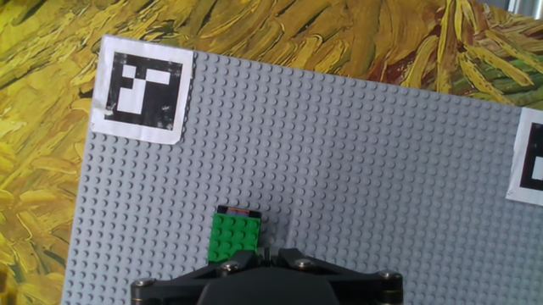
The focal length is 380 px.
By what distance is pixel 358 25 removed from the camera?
0.287 meters

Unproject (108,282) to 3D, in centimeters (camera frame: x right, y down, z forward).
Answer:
(-12.4, 10.0, 28.7)

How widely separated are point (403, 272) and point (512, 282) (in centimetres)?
8.5

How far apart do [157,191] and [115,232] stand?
0.043 m

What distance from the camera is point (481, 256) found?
29.2 cm

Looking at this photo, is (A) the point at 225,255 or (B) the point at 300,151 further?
(B) the point at 300,151

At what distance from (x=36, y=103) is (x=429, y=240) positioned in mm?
309

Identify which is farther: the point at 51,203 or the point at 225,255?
the point at 51,203

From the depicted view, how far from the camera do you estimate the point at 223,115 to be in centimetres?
28.6

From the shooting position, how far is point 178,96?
0.283 metres

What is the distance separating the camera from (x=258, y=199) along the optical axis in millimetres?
288

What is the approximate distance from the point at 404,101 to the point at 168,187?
18.8 centimetres

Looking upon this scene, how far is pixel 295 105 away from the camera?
286mm

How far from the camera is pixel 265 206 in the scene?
0.942 ft

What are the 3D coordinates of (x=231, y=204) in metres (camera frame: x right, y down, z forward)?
(-0.032, 0.042, 0.288)

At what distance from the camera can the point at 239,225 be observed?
0.262m

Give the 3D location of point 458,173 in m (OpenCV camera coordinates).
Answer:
(0.140, 0.018, 0.292)

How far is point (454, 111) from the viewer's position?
290 millimetres

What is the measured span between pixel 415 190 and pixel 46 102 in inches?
11.10

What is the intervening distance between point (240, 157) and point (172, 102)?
2.52 inches
